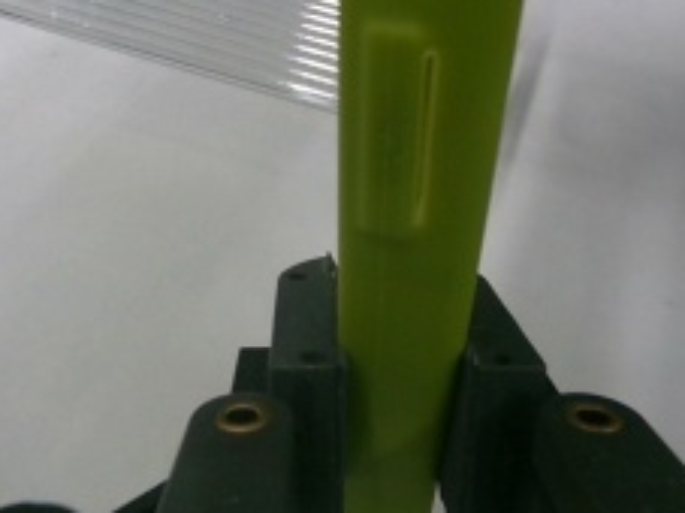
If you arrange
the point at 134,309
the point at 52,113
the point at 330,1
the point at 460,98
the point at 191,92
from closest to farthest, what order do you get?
1. the point at 460,98
2. the point at 134,309
3. the point at 52,113
4. the point at 191,92
5. the point at 330,1

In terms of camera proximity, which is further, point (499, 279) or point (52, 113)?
point (52, 113)

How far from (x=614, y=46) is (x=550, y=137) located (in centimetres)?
10.0

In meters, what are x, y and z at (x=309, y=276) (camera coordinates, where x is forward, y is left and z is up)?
(0.100, 0.005, -0.003)

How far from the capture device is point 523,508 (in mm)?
77

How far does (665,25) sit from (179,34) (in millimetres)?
269

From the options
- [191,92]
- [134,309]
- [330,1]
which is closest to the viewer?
[134,309]

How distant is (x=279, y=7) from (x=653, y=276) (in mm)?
217

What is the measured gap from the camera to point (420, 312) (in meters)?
0.074

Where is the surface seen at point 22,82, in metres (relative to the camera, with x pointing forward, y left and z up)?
(0.271, 0.134, 0.073)

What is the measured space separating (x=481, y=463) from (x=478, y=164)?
36 mm

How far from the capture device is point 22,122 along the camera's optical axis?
25.4 cm

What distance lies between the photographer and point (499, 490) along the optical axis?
0.079m

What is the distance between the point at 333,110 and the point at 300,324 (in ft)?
0.694

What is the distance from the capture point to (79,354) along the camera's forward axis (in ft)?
0.620

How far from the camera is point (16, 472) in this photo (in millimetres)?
164

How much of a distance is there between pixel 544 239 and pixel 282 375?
191mm

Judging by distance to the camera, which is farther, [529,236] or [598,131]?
[598,131]

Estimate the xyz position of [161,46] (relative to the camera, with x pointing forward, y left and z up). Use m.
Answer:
(0.298, 0.083, 0.096)

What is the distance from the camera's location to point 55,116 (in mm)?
259

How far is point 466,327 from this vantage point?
0.257 feet

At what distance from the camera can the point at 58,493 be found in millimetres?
161

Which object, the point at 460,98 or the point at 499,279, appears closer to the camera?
the point at 460,98
